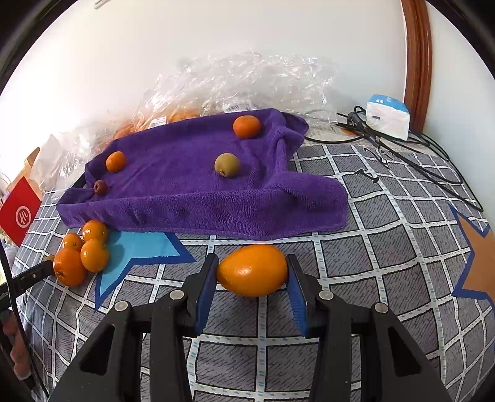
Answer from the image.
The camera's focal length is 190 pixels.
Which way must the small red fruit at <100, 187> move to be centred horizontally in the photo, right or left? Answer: right
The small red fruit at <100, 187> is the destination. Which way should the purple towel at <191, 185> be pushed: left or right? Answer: left
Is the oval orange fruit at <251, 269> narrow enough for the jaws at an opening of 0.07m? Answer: Yes.
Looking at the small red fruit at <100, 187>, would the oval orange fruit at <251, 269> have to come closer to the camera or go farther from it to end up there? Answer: farther
